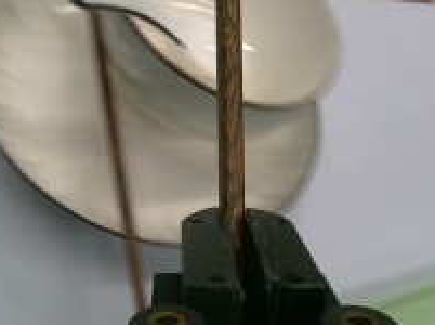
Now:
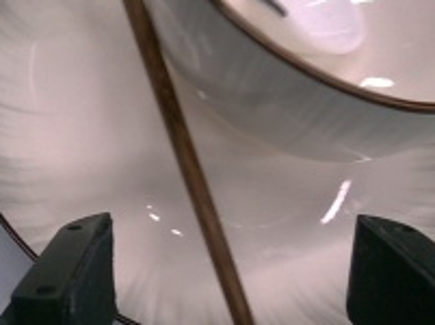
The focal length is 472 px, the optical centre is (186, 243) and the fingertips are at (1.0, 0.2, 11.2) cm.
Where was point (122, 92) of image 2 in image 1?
[82, 80]
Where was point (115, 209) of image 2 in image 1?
[64, 152]
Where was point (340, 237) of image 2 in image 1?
[210, 198]
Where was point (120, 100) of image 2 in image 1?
[79, 85]
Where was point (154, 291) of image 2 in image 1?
[77, 198]
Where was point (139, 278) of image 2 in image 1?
[69, 190]
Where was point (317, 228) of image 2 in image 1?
[193, 190]
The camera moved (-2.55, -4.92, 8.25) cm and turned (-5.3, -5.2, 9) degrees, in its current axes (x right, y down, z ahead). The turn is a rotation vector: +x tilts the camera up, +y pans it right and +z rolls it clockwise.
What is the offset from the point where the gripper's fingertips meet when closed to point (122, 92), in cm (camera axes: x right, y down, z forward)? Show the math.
Same point in image 1: (82, 80)
Lens distortion: small
Corrected for the turn = (82, 80) rotated by (5.3, 5.2, -9) degrees = (95, 49)
Parallax in y = 49 - 92 = -43 px
Pixels from centre = 49 - 243 = -194 px
Depth = (focal length * move down - pixels from centre * move ahead) / parallax = (472 * (-4.92) - (-194) * 8.25) / (-43) = (-2322.24 - (-1600.5)) / (-43) = -721.74 / (-43) = 16.8 cm
Right of the camera = (x - centre x) * depth / focal length = (122 - 186) * 16.8 / 472 = -2.3 cm
Down from the camera = (y - centre y) * depth / focal length = (92 - 243) * 16.8 / 472 = -5.4 cm
From the fingertips = (right, down, depth) - fingertips = (-2.3, -5.4, 16.8) - (1.0, 0.2, 11.2) = (-3.3, -5.6, 5.6) cm
Between the fingers? no
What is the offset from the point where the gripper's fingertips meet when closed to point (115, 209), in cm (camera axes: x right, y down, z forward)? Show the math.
Same point in image 1: (64, 152)
Lens distortion: small
Corrected for the turn = (64, 152) rotated by (5.3, 5.2, -9) degrees = (91, 125)
Parallax in y = 125 - 209 = -84 px
Pixels from centre = 125 - 243 = -118 px
Depth = (focal length * move down - pixels from centre * move ahead) / parallax = (472 * (-4.92) - (-118) * 8.25) / (-84) = (-2322.24 - (-973.5)) / (-84) = -1348.74 / (-84) = 16.1 cm
Right of the camera = (x - centre x) * depth / focal length = (115 - 186) * 16.1 / 472 = -2.4 cm
Down from the camera = (y - centre y) * depth / focal length = (209 - 243) * 16.1 / 472 = -1.2 cm
From the fingertips = (right, down, depth) - fingertips = (-2.4, -1.2, 16.1) - (1.0, 0.2, 11.2) = (-3.4, -1.4, 4.9) cm
Between the fingers? no
